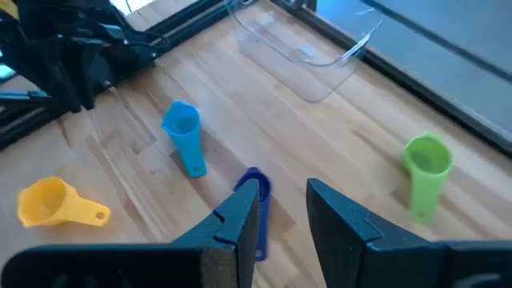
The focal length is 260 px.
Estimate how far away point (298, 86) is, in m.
0.51
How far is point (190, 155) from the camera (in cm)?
43.1
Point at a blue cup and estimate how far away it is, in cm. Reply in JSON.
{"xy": [180, 124], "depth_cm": 47.5}
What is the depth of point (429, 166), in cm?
40.4
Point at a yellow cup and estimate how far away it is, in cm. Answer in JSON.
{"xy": [52, 205], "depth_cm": 41.4}
